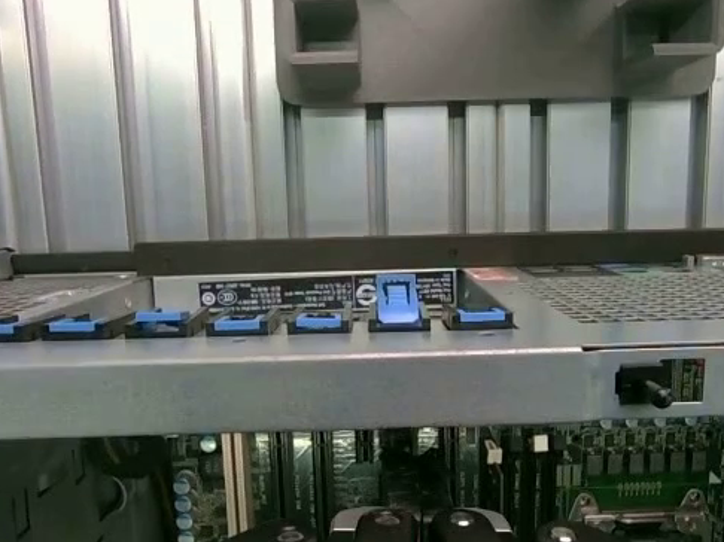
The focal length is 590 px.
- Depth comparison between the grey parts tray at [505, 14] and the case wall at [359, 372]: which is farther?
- The grey parts tray, by depth.
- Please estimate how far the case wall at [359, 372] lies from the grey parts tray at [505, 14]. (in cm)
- The distance is about 21.6 centimetres.
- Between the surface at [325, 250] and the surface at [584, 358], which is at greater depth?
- The farther one is the surface at [325, 250].
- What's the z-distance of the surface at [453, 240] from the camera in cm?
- About 27.5 centimetres from the camera.
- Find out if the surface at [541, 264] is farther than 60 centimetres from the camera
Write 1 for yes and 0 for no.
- 0
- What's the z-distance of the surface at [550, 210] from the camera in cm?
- It's 28.7 centimetres away.
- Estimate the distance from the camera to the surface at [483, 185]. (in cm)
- Maybe 28.7 centimetres.
